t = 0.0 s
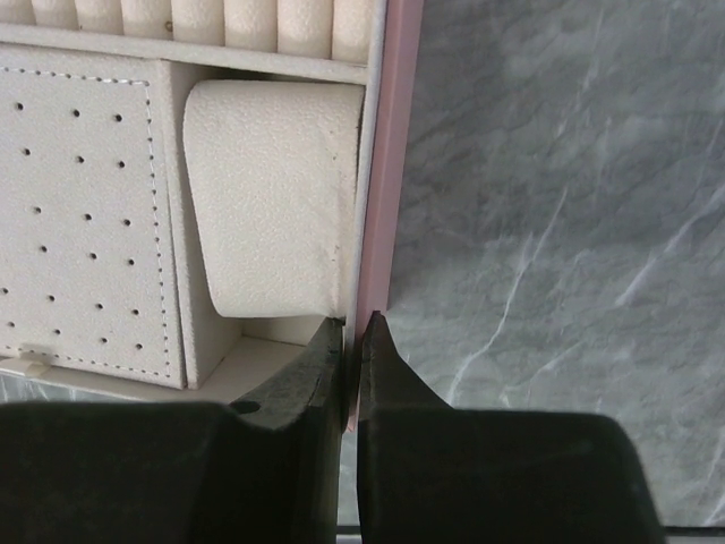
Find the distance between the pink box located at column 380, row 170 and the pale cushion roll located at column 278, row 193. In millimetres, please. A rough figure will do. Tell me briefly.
About 33 millimeters, straight-line.
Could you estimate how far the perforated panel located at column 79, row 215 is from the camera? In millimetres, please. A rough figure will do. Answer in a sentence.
I'd say 141 millimeters.
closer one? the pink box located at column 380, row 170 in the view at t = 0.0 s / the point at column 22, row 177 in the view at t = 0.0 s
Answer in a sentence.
The pink box located at column 380, row 170 in the view at t = 0.0 s is nearer.
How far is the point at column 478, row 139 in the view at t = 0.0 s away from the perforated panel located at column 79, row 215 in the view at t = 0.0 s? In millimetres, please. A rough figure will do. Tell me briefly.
About 142 millimeters apart.
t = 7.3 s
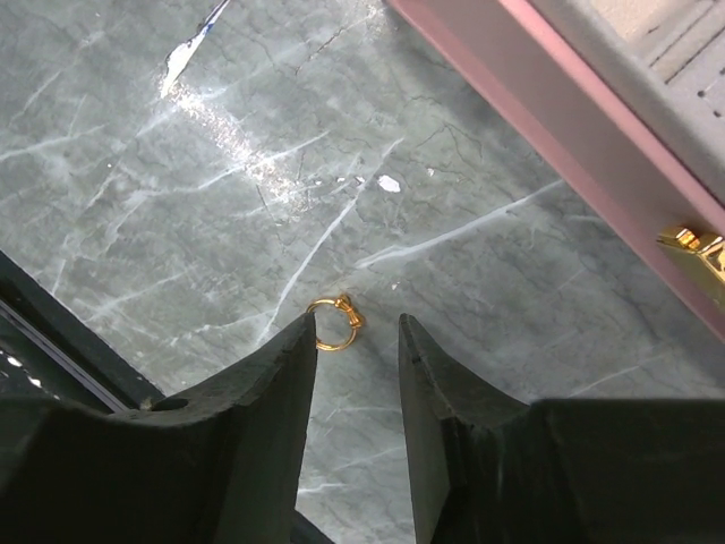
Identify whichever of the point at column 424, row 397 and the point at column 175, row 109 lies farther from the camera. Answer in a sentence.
The point at column 175, row 109 lies farther out.
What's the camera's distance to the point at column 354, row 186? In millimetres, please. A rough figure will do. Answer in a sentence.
The depth is 162 millimeters.
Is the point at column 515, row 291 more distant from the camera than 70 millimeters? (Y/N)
Y
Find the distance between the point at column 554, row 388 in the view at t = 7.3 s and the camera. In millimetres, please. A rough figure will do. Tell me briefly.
Maybe 171 millimeters.
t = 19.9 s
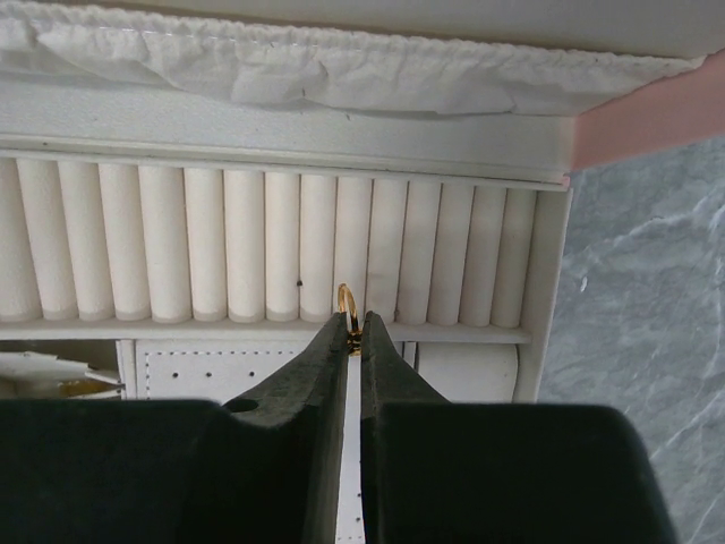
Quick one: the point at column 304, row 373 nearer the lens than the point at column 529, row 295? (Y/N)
Y
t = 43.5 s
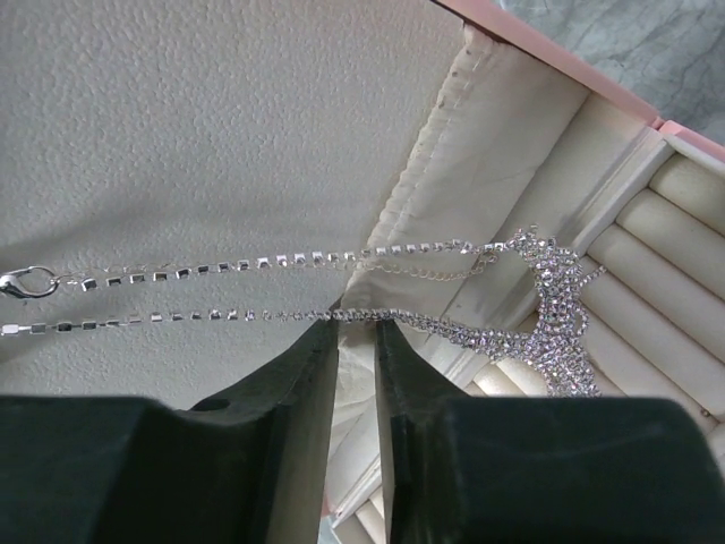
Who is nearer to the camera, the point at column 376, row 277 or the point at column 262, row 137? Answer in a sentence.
I'd say the point at column 262, row 137.
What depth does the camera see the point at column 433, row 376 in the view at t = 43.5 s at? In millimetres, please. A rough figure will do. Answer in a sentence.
That's 91 millimeters.
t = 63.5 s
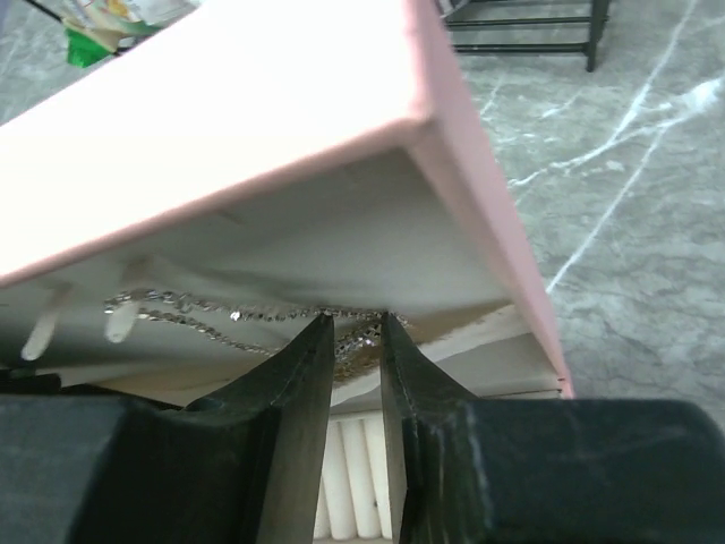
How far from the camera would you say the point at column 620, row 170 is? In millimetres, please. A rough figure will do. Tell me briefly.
About 248 millimeters from the camera.
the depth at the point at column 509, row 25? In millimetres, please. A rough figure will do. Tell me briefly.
Depth: 281 millimeters.
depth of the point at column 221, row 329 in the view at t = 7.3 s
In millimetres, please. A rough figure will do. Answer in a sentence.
I'd say 183 millimeters.
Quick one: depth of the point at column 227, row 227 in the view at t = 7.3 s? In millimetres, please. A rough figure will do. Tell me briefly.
Estimated at 172 millimeters.
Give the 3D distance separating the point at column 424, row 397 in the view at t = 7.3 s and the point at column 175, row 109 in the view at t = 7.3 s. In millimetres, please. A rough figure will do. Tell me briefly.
Estimated: 144 millimeters.
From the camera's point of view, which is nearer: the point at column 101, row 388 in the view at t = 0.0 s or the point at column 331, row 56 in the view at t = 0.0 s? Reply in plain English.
the point at column 331, row 56 in the view at t = 0.0 s
